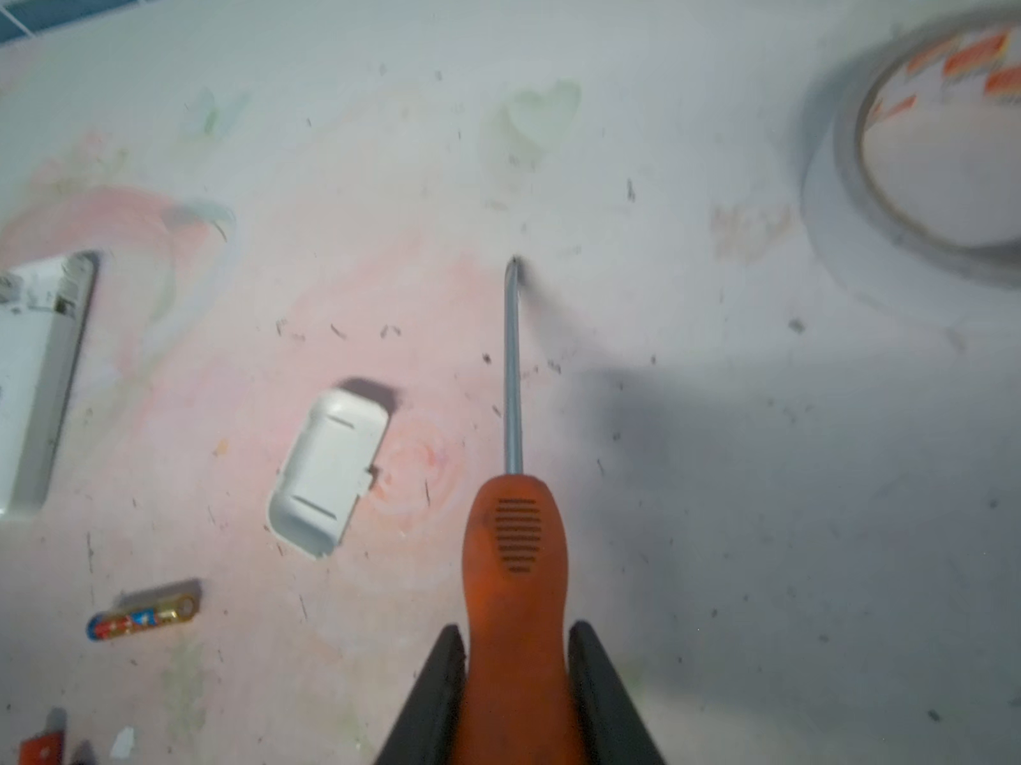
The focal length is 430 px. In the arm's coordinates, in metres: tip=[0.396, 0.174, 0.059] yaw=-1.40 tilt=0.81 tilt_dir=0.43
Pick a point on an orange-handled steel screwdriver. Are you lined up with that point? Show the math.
Orange-handled steel screwdriver: at (519, 726)
Where the gripper would land if lowered vertically: (506, 647)
Offset right in the image ≈ 0.009 m
Offset up in the image ≈ -0.007 m
Image right, in the arm's axes = (cos(yaw), sin(yaw)) = (cos(-1.40), sin(-1.40)) = (0.170, -0.985)
Image up, in the arm's axes = (-sin(yaw), cos(yaw)) = (0.985, 0.170)
Move = offset right × image right + offset up × image up = 0.009 × (0.170, -0.985) + (-0.007) × (0.985, 0.170) = (-0.005, -0.010) m
Target = tip + move = (0.396, 0.174) + (-0.005, -0.010) = (0.391, 0.164) m
Length of the move = √((-0.005)² + (-0.010)²) = 0.011 m
Lined up (within 0.02 m)? 0.011 < 0.02, so yes
